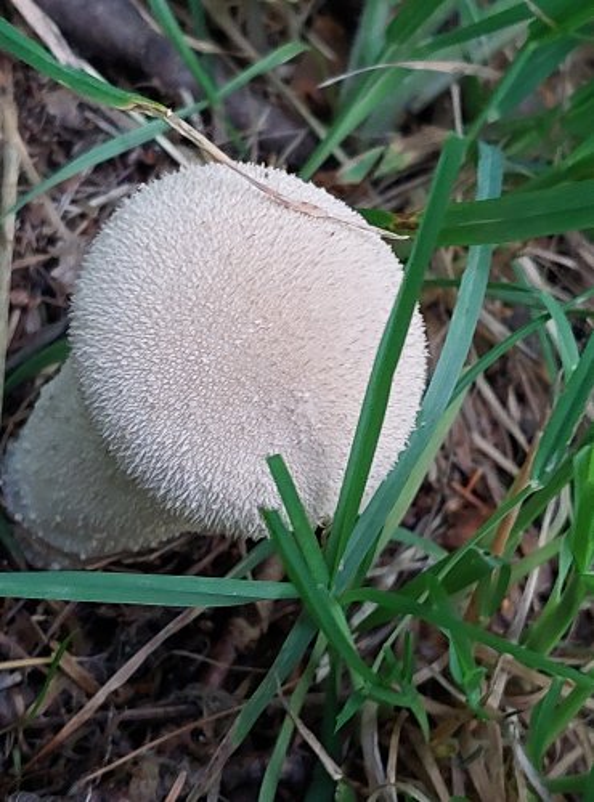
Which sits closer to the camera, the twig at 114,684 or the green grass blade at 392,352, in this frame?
The nearer one is the green grass blade.
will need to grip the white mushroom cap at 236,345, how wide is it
Probably around 5 cm.
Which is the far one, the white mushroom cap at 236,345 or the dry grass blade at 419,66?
The dry grass blade lies farther out.
